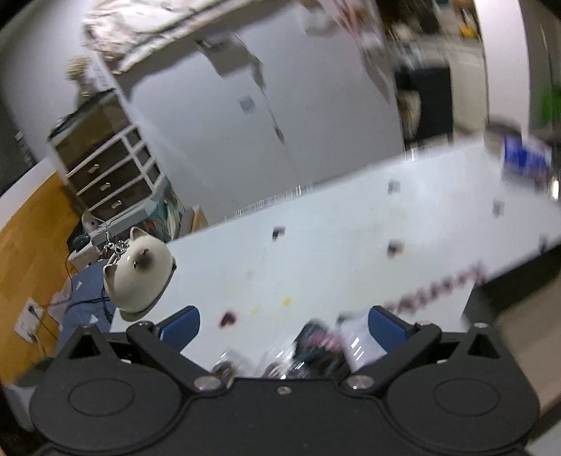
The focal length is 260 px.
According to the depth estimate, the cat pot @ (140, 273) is 0.449 metres from the camera.
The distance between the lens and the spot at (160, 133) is 0.965 metres.
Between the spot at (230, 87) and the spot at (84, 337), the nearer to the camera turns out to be the spot at (84, 337).
